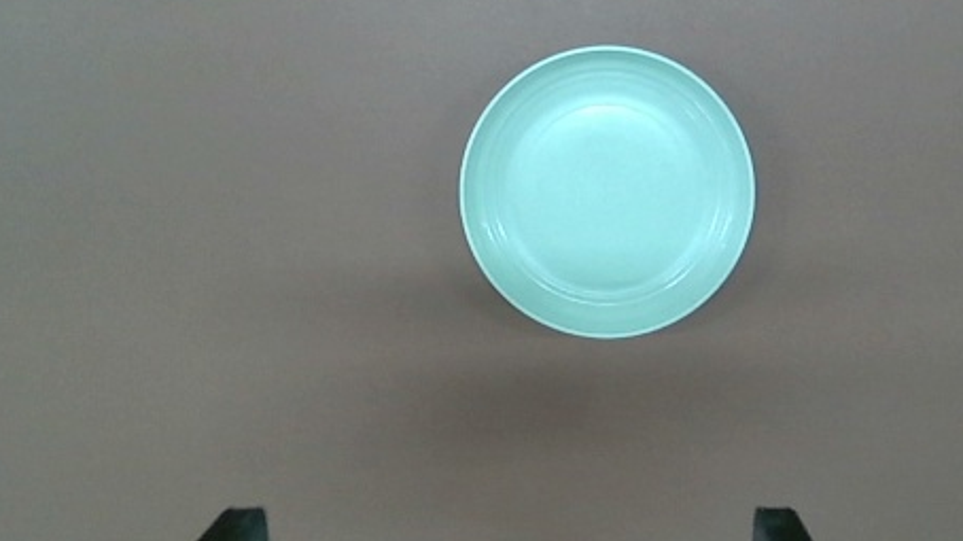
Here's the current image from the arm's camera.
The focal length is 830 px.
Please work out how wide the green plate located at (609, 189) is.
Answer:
Approx. 19.9 cm.
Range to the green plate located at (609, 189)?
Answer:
Approx. 57.1 cm.
